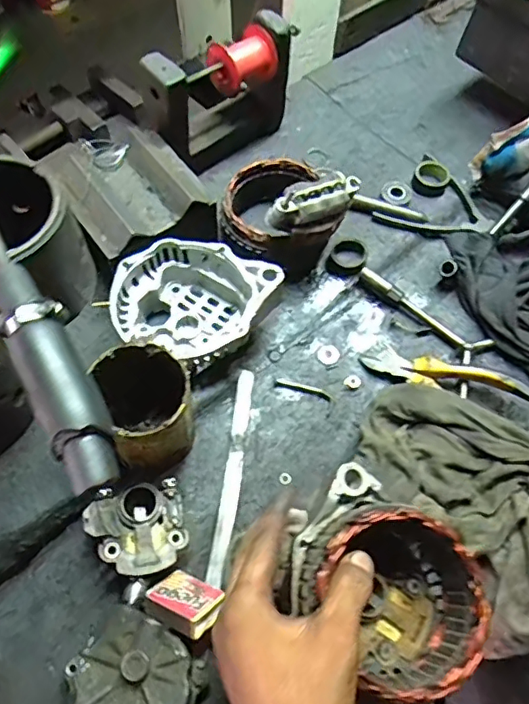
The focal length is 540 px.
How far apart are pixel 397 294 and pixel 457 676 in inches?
13.66

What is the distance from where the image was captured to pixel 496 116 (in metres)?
0.722

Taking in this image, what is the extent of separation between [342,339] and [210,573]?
253 mm

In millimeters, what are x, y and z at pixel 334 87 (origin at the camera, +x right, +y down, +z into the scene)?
(95, -361, 740)

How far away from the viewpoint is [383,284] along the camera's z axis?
56.4 cm

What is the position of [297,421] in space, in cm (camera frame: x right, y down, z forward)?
(3.1, 6.5, 50.9)

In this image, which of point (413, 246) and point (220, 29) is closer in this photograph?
point (413, 246)

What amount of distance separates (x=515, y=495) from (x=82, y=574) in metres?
0.362

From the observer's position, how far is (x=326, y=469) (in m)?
0.490

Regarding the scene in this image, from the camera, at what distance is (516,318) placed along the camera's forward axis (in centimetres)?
53.4

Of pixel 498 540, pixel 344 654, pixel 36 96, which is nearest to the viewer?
pixel 344 654

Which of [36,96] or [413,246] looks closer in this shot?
[413,246]

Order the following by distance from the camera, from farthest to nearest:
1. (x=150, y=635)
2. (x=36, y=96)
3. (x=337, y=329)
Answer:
(x=36, y=96) → (x=337, y=329) → (x=150, y=635)

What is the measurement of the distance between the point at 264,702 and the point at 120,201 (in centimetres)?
42.3

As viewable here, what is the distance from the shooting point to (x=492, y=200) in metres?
0.650

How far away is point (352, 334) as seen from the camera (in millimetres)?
552

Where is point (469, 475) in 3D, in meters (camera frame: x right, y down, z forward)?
(0.177, 0.107, 0.467)

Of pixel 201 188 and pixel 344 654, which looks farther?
pixel 201 188

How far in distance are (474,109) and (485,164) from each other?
0.549 feet

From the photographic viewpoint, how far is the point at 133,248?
1.649 ft

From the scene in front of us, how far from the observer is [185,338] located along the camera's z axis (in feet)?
1.701

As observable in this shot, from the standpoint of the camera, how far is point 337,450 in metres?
0.498

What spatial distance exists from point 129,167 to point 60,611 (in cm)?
40.4
